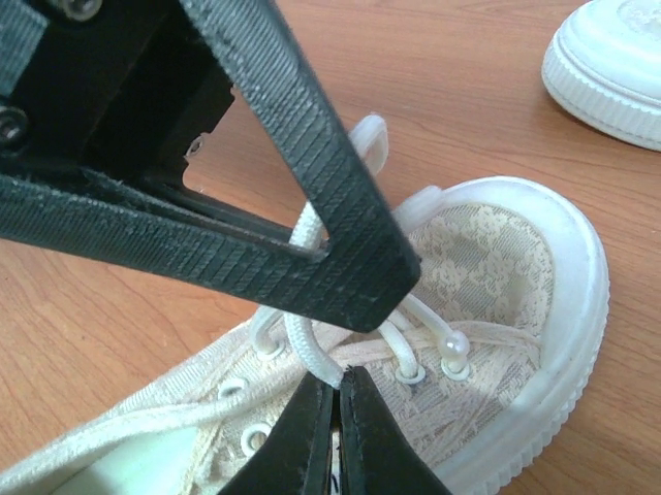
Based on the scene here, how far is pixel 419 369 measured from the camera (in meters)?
0.128

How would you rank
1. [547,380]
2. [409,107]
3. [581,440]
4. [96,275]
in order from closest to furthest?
[547,380] → [581,440] → [96,275] → [409,107]

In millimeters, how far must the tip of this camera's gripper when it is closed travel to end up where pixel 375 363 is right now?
37

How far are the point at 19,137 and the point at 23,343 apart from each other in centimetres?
21.8

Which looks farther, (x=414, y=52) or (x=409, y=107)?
(x=414, y=52)

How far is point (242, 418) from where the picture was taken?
0.128 m

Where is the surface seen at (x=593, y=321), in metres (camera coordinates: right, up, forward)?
(0.087, -0.025, 0.133)

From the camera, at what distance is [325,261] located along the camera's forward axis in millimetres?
61

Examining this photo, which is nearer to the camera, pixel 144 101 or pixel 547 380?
pixel 144 101

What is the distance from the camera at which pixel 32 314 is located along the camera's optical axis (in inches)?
9.38

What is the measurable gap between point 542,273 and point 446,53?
10.09 inches

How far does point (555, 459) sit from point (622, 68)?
199 millimetres

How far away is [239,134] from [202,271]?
27.7 cm

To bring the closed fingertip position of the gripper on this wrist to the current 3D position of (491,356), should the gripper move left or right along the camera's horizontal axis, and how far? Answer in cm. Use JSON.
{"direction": "right", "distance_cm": 5.0}

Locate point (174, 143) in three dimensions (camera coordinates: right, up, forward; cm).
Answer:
(-3.7, 2.5, 9.6)

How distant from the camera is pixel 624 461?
140 mm

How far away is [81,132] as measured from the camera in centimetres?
7.0

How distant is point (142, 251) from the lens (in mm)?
62

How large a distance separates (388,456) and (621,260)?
0.183 metres

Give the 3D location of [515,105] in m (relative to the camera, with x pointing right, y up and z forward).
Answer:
(0.126, 0.097, 0.275)

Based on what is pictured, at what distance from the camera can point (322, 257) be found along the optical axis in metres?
0.062

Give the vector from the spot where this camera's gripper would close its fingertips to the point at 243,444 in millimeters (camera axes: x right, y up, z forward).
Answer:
(-29, -28, 31)

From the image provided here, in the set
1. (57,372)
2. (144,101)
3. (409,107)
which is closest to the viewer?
(144,101)

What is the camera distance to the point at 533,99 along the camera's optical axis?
27.5cm

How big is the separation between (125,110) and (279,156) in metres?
0.202

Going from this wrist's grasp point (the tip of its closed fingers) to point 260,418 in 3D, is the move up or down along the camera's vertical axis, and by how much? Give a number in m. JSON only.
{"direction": "down", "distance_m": 0.021}

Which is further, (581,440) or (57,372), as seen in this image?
(57,372)
